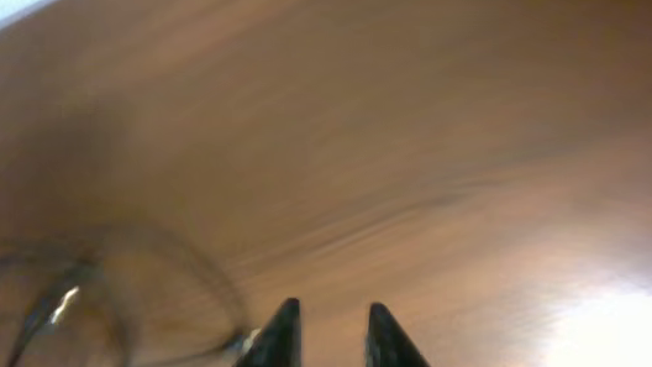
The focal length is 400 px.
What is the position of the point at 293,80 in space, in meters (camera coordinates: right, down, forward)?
(-0.036, -0.114, 0.447)

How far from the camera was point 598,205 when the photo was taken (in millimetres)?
383

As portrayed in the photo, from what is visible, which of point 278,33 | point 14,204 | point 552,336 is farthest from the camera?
point 14,204

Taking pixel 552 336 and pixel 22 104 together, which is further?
pixel 22 104

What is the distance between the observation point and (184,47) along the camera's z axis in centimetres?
47.2

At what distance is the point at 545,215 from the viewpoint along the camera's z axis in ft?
1.284

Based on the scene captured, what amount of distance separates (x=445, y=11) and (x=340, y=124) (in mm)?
165

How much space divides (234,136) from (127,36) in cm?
18.7

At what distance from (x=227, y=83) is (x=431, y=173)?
249mm

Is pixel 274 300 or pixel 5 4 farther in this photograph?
pixel 5 4

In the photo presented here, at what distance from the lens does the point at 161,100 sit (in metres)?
0.472

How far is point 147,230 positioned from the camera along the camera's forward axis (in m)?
0.462

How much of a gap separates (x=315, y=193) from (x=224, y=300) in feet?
0.506

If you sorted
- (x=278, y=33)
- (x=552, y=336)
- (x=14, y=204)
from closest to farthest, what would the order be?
(x=552, y=336) → (x=278, y=33) → (x=14, y=204)

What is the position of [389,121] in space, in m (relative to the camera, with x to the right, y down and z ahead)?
(0.068, -0.066, 0.425)

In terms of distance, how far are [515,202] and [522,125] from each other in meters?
0.079

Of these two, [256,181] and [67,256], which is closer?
[256,181]

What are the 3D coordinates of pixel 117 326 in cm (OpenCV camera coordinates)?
(-23.6, 16.2, 45.9)

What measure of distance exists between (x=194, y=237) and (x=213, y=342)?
11.6 centimetres

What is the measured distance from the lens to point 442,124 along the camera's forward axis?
0.415 m

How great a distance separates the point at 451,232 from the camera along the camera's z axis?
40.6 cm

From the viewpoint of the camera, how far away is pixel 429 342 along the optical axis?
0.401 metres

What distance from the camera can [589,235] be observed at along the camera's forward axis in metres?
0.383
